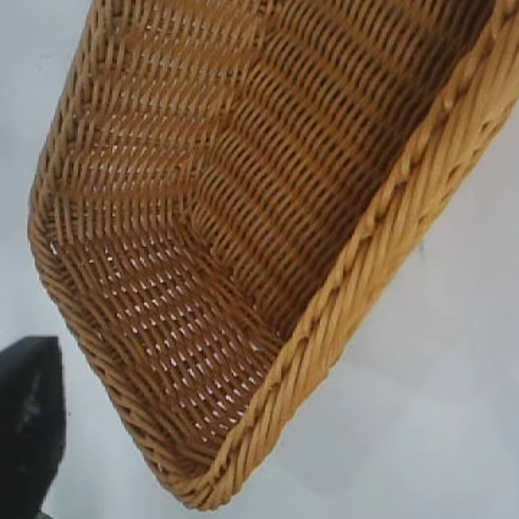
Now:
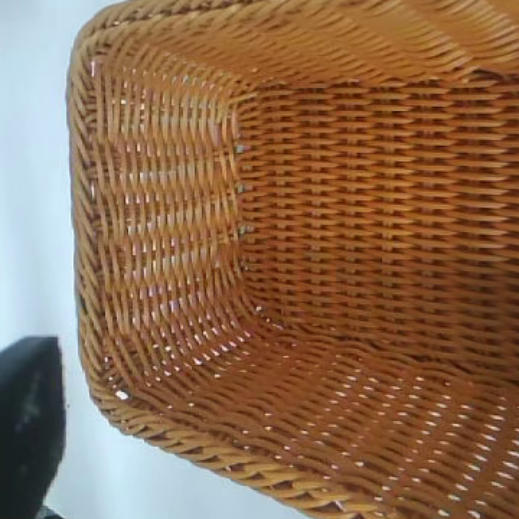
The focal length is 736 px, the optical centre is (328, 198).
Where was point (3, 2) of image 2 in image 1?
[4, 10]
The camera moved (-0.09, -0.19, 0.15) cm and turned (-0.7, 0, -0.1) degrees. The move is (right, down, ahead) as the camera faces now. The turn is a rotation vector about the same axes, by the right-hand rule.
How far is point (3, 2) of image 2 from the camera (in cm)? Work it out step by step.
In image 1: (4, 10)
Lens distortion: small
Without the rotation = (4, 10) rotated by (0.7, 0, 0.1) degrees = (3, 0)
Shift in y = 0 - 2 = -2 px, too small to triangulate
Estimated depth: about 52.8 cm
